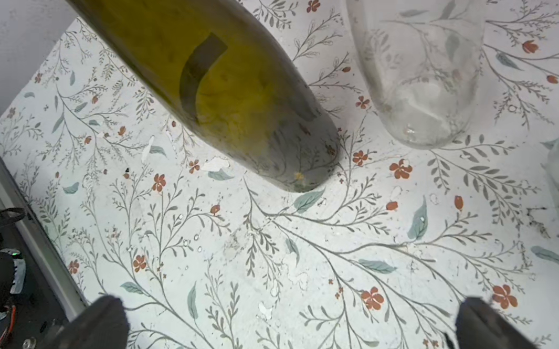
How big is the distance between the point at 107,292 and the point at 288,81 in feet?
1.030

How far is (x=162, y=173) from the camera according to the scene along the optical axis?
15.80 inches

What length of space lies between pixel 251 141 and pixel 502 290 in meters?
0.198

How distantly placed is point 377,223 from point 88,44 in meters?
0.495

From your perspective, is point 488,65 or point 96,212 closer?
point 488,65

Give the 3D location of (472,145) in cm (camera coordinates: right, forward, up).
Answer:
(15.4, 27.6, 2.3)

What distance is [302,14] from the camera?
0.378 metres

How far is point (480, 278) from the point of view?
256mm

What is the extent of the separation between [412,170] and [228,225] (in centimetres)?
17.6

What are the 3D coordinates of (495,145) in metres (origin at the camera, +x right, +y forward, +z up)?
(0.169, 0.269, 0.022)

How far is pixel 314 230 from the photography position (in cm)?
31.5

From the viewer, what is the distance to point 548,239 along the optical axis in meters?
0.244

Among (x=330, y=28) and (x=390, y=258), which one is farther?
(x=330, y=28)

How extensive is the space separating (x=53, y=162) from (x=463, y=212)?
1.617 feet

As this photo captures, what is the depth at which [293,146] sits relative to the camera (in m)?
0.229

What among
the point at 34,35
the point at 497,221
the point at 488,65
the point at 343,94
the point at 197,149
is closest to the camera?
the point at 497,221

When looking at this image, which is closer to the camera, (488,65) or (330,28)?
(488,65)

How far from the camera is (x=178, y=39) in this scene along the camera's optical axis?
0.476 feet

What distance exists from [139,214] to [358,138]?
0.819 ft

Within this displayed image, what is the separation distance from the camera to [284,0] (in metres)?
0.394

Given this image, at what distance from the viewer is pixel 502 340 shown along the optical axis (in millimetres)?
83

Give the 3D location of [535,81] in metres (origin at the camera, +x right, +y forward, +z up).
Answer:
(0.204, 0.267, 0.070)

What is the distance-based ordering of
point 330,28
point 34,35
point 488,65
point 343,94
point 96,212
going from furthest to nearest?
point 34,35, point 96,212, point 330,28, point 343,94, point 488,65
